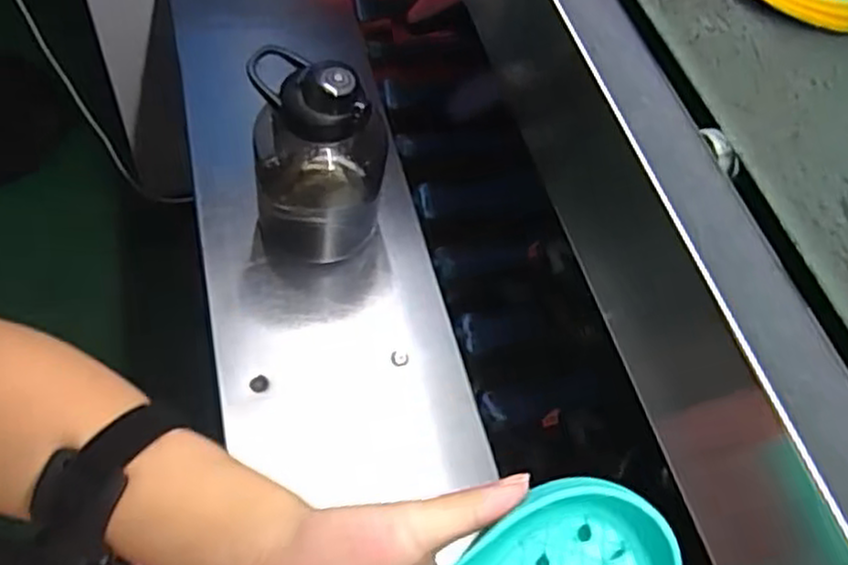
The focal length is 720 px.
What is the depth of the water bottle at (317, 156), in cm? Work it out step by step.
Opposite edges: (293, 53), (310, 265)
Physical size ≈ 21.1 cm
Size in the image = sqrt((310 - 293)^2 + (265 - 53)^2) = 213 px
Distance = focal length * physical size / size in the image = 720 * 21.1 / 213 = 71.3 cm
